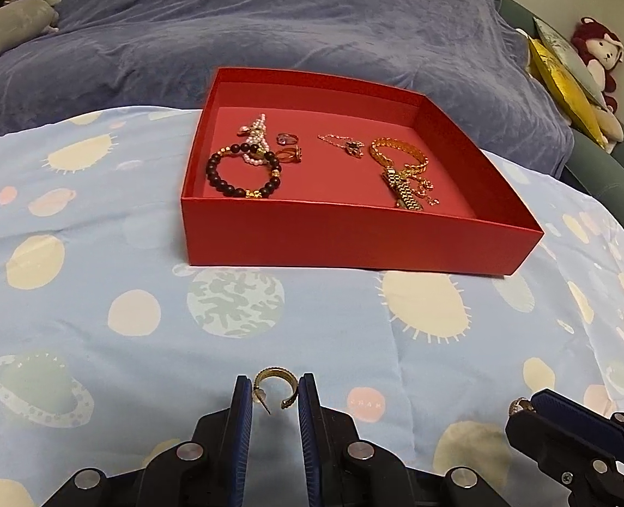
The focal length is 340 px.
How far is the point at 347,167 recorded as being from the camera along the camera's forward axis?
0.291 metres

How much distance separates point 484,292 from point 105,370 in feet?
0.803

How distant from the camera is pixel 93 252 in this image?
176 millimetres

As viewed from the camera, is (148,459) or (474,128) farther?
(474,128)

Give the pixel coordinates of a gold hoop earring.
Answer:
[273,378]

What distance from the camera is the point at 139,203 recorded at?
8.36 inches

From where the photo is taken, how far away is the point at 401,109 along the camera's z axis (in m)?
0.371

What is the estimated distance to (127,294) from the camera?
162mm

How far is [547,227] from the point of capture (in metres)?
0.330

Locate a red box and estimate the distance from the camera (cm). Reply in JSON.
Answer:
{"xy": [352, 235], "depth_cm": 18.6}

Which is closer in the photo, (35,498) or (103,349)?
(35,498)

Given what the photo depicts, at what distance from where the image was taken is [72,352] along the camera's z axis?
5.16 inches

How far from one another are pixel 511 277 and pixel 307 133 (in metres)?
0.229

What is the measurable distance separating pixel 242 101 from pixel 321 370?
0.301m

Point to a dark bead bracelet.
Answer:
[243,175]

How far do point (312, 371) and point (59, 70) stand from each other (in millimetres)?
860

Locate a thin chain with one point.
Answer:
(344, 143)

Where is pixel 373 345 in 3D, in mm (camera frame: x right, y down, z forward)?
(34, 48, 174)

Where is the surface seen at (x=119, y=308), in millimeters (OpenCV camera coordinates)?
(-101, 27, 155)

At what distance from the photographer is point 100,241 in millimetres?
183

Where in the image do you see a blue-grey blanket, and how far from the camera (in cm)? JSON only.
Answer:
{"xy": [276, 19], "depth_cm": 81.7}

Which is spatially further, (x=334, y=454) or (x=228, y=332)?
(x=228, y=332)
